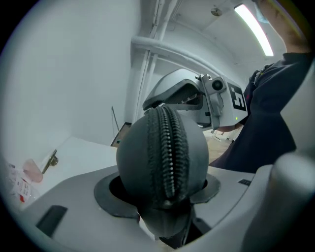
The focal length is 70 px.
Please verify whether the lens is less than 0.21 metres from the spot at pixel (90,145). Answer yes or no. no
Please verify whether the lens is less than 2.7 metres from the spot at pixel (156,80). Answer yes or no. yes
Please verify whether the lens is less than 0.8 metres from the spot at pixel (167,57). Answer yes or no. no
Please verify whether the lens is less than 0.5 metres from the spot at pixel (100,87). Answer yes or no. no
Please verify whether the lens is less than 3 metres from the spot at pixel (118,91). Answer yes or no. yes
